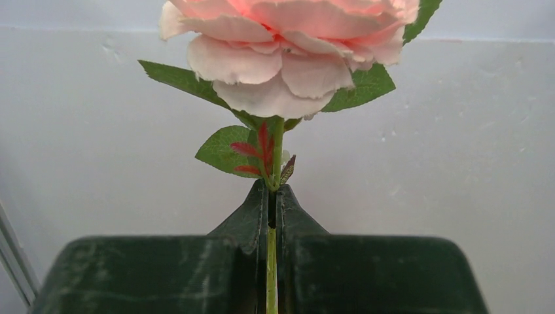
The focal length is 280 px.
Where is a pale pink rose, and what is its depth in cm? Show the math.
Position in the image: (278, 50)
Edges: (188, 59), (398, 59)
Span in the image = 398 - 188 = 210 px
Physical span ≈ 6.5 cm
Distance from the camera = focal length · physical span / span in the image = 280 · 6.5 / 210 = 8.7 cm
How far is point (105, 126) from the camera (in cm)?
45.6
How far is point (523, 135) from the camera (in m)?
0.33
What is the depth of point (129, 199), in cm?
50.6
